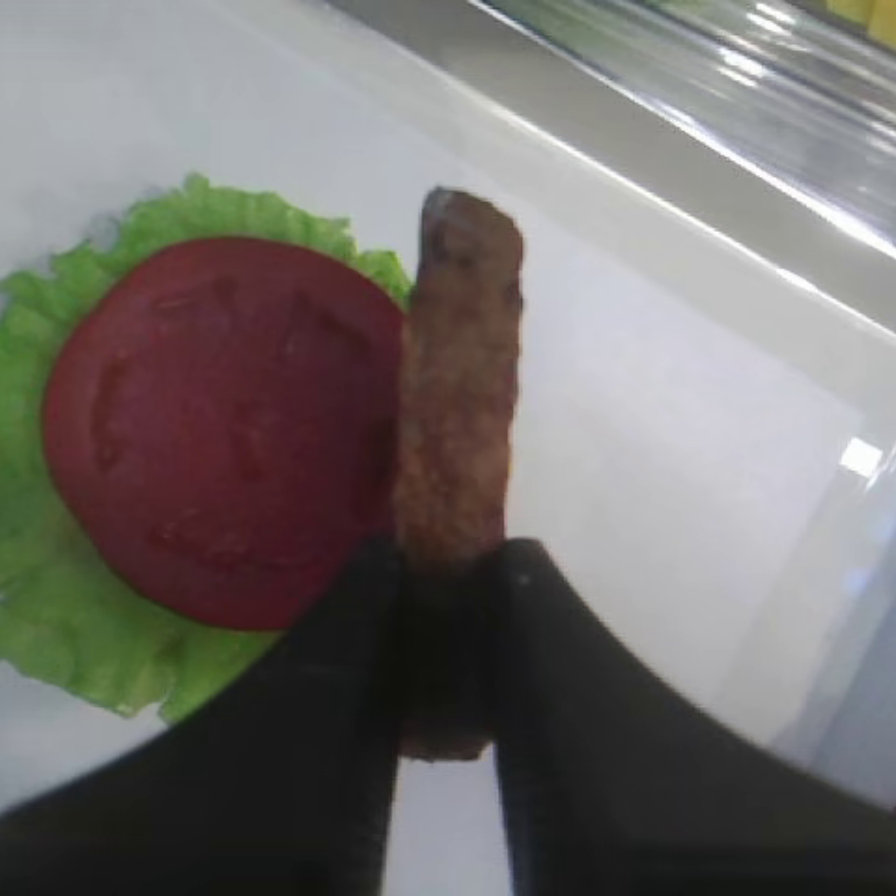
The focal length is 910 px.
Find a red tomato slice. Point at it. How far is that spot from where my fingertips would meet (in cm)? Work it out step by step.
Where the fingertips would meet: pixel (449, 606), depth ≈ 12.2 cm
Red tomato slice: pixel (221, 402), depth ≈ 19.8 cm
Ahead = object depth - fingertip depth = 19.8 - 12.2 = 7.6 cm
Right of the fingertips ≈ -5.0 cm
Down from the fingertips ≈ -2.9 cm
Total distance = sqrt(ahead^2 + right^2 + down^2) = sqrt(7.6^2 + (-5.0)^2 + (-2.9)^2) = 9.5 cm
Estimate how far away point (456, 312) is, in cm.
11.5
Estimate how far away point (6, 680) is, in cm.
21.8
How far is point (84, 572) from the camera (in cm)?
20.3
